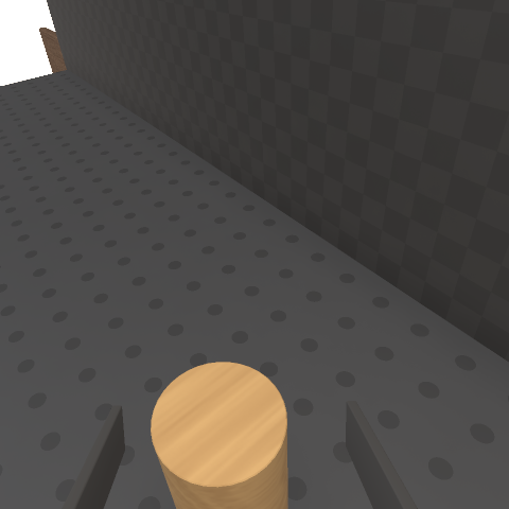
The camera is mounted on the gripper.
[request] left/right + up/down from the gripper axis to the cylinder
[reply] 0.4 cm to the left, then 2.7 cm down
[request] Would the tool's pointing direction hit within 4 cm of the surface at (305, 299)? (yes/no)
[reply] No
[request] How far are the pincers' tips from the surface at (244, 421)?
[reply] 4.7 cm
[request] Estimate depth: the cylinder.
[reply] 17.7 cm
